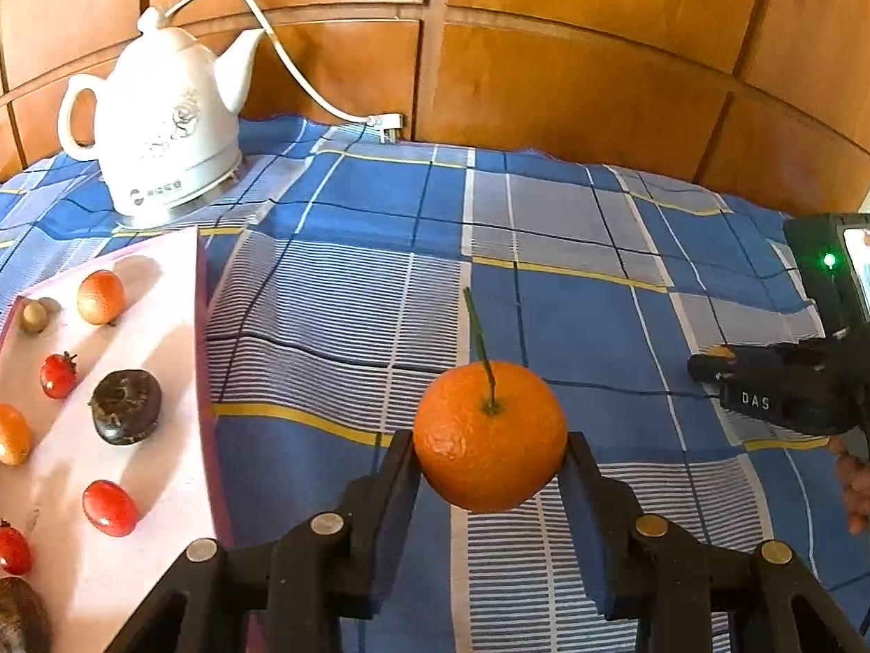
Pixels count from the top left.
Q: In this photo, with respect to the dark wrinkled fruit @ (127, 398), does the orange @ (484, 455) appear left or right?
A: right
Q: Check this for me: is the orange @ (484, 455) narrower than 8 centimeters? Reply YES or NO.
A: YES
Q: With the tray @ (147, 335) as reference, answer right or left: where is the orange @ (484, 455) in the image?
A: right
